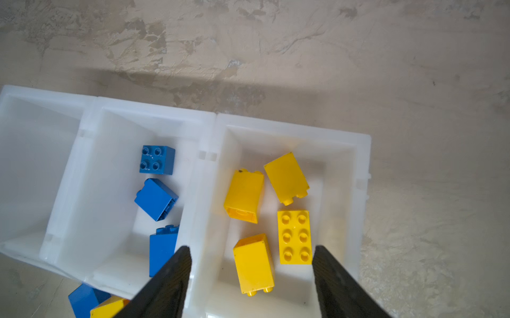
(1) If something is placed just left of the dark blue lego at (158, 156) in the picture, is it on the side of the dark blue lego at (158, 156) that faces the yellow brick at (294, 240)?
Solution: no
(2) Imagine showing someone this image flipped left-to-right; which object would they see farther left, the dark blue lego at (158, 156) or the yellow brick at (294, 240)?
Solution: the yellow brick
